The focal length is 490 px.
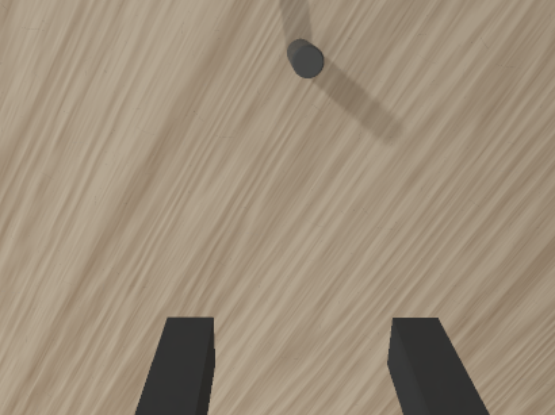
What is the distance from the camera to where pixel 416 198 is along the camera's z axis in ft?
1.435

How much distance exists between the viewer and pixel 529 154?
1.393 ft

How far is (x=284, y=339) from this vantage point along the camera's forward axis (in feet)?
1.614

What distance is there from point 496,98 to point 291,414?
377 millimetres

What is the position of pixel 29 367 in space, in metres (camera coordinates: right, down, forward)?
(-0.252, 0.162, 0.496)

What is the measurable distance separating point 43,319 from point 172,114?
0.802 feet

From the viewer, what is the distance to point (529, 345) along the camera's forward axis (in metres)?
0.503

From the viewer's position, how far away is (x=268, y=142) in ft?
1.359

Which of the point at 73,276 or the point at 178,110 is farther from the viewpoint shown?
the point at 73,276

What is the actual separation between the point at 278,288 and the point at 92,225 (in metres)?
0.181

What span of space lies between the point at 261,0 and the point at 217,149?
0.125 m

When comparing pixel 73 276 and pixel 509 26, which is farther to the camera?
pixel 73 276

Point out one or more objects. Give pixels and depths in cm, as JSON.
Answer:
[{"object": "cylinder", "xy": [305, 58], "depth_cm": 31.6}]

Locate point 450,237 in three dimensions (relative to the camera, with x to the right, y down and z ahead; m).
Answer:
(0.160, 0.028, 0.453)

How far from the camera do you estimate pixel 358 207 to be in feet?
1.441

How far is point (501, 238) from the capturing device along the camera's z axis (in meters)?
0.455

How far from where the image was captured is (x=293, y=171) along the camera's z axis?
425mm
